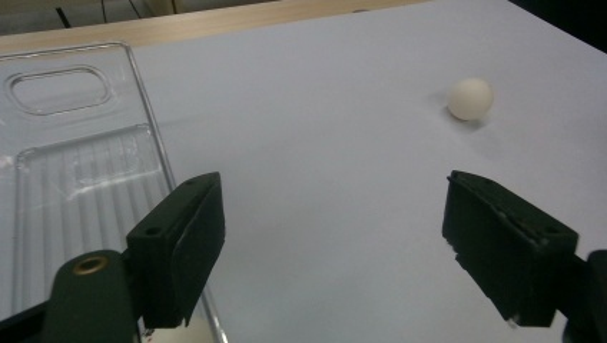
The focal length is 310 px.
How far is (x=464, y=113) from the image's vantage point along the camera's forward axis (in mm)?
292

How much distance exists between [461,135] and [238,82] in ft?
0.72

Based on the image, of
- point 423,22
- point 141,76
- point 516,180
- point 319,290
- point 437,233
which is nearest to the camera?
point 319,290

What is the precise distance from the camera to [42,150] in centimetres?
22.5

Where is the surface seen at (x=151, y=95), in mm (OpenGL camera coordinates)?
(-135, 68, -275)

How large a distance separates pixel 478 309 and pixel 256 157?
0.601 feet

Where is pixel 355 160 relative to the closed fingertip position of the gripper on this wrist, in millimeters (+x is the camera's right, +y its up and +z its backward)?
(33, 15, -144)

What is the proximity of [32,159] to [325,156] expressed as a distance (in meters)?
0.21

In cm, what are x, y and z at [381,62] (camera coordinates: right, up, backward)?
(9.1, 12.5, -35.5)

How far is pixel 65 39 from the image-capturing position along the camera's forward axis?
0.34m

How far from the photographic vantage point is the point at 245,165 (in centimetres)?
24.0

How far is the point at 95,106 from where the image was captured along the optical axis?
10.15 inches

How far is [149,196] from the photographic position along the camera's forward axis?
214mm

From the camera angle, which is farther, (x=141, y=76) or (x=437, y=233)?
(x=141, y=76)

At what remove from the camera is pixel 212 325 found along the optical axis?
168 mm

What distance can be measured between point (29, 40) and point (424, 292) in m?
0.46

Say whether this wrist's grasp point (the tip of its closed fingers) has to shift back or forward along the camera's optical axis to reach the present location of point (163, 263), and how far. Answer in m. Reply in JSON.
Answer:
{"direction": "back", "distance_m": 0.051}

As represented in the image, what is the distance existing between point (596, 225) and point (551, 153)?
0.08m

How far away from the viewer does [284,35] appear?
1.199ft

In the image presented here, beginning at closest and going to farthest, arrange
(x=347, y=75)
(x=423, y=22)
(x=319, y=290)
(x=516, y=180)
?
(x=319, y=290) < (x=516, y=180) < (x=347, y=75) < (x=423, y=22)

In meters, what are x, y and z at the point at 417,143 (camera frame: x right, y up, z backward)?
(0.104, 0.025, -0.279)

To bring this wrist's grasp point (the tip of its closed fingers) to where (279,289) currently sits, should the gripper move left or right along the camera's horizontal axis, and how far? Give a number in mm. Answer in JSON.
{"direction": "left", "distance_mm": 24}

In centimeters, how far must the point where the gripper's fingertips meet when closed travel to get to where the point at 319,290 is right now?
9.9

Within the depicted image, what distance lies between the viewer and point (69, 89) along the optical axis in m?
0.27

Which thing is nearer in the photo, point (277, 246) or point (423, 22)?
point (277, 246)

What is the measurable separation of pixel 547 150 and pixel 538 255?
0.30 m

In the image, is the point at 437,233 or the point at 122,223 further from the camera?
the point at 437,233
